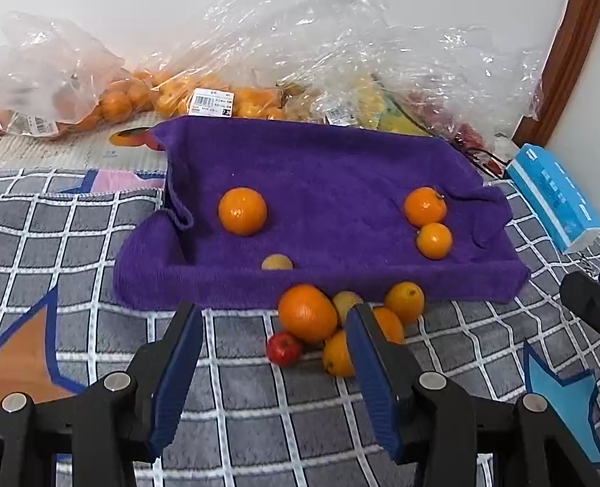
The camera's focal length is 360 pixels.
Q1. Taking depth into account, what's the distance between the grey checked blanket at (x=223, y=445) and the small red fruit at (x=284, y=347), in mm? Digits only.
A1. 76

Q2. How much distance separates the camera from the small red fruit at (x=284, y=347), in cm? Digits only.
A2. 23

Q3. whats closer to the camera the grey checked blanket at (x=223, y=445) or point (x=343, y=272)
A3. grey checked blanket at (x=223, y=445)

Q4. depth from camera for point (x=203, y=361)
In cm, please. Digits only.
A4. 23

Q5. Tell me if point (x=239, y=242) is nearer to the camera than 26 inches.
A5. Yes

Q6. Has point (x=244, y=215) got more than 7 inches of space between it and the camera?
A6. Yes

